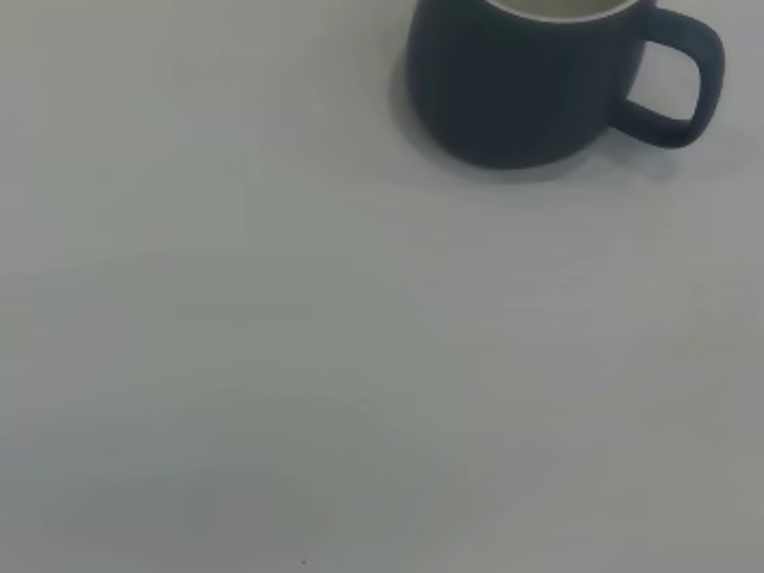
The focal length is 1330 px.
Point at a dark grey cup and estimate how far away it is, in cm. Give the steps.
Pixel: (535, 40)
Edges: (409, 37), (719, 37)
Span in pixels = 719 - 409 = 310 px
Real span ~ 10.9 cm
Depth = focal length * real span / span in pixels = 1330 * 10.9 / 310 = 46.8 cm
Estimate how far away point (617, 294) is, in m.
0.492
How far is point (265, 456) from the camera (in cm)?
46.3
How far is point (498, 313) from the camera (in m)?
0.488
